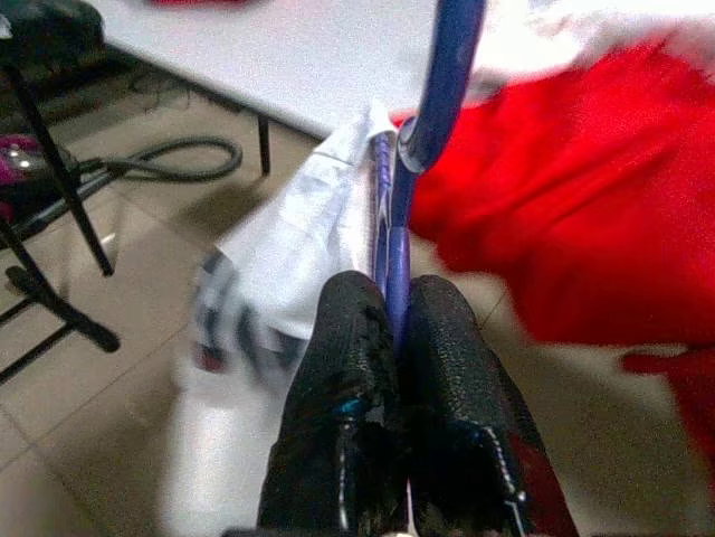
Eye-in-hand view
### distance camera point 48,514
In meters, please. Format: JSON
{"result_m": 0.792}

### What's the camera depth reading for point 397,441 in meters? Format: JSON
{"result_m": 0.062}

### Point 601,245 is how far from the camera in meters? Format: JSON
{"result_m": 0.257}

